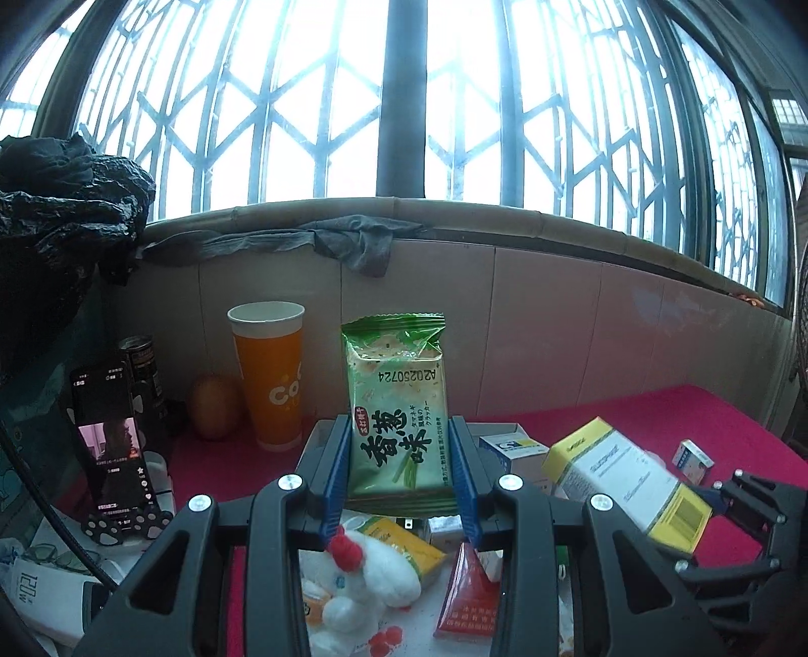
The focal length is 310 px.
(1) Guess how far the orange paper cup near 270,379 is from the lens. [centimetres]
Solution: 30.3
(2) need width of the green cracker packet near 397,409
[centimetres]
Solution: 3.7
(3) Order the green cracker packet near 397,409 and the orange fruit near 215,407 by distance to the camera: which is closest?
Solution: green cracker packet
